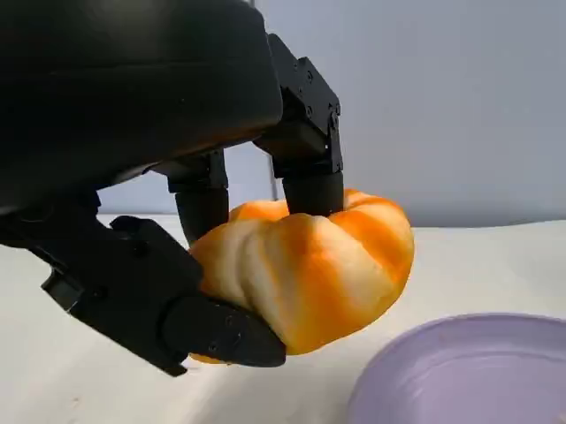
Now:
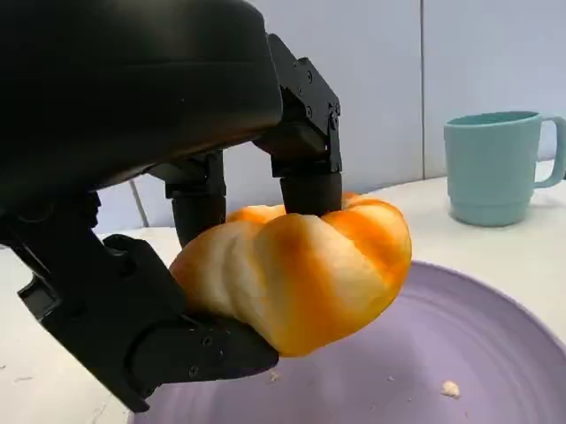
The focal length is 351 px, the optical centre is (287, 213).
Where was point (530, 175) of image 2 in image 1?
out of view
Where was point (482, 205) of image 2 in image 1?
out of view
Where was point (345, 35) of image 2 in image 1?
[551, 44]
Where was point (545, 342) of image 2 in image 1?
out of view
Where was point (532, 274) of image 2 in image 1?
out of view
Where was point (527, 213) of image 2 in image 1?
out of view
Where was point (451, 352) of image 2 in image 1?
out of view
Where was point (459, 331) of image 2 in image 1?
out of view
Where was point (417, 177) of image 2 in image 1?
out of view
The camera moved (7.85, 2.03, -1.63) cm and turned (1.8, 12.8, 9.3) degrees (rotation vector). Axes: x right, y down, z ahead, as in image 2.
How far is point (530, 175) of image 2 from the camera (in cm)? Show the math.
In image 1: out of view, so can't triangulate
Depth by eye ≈ 28.3 cm
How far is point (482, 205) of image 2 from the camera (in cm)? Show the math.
In image 1: out of view, so can't triangulate
Depth by eye ≈ 29.8 cm
